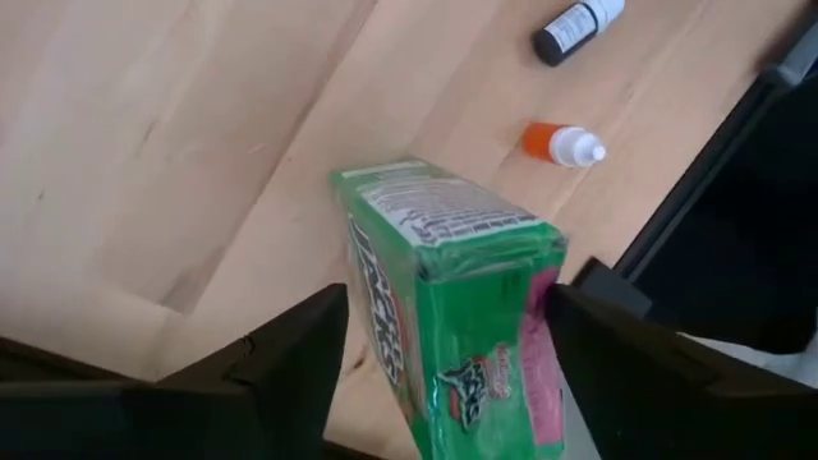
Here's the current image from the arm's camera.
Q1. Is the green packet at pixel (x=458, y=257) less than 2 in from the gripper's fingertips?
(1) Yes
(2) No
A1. 1

